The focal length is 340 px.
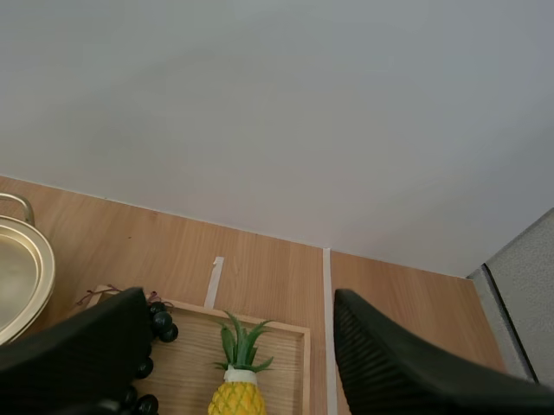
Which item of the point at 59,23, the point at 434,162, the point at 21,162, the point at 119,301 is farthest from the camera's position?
the point at 21,162

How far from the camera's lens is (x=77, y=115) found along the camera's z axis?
405 millimetres

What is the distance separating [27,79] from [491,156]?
550 millimetres

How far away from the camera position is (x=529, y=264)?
0.481m

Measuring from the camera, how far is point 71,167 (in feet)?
1.533

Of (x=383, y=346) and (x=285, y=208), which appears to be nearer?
(x=383, y=346)

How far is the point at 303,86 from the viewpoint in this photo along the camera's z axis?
360mm

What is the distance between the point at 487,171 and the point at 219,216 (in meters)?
0.373

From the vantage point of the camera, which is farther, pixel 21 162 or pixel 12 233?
pixel 21 162

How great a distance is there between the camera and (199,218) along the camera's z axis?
522 millimetres

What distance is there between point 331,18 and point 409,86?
4.34 inches

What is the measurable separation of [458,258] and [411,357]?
21.66 inches

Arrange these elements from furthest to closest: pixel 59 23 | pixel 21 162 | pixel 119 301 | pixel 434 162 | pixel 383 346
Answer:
pixel 21 162, pixel 434 162, pixel 59 23, pixel 119 301, pixel 383 346

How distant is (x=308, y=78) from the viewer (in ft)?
1.159

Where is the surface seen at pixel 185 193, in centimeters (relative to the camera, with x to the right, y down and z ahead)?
(-13.5, -2.6, 48.6)

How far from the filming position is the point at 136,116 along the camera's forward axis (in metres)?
0.401

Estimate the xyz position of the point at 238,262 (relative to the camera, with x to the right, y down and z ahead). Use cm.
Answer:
(-5.9, 7.5, 49.0)

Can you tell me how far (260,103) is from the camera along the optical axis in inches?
14.87

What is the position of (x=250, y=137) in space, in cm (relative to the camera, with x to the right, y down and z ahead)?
(-3.5, -9.0, 41.2)

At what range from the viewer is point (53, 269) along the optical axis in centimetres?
33.8

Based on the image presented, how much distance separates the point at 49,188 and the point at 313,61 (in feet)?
1.385

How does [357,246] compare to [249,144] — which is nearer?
[249,144]

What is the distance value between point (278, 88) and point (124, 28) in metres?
0.164
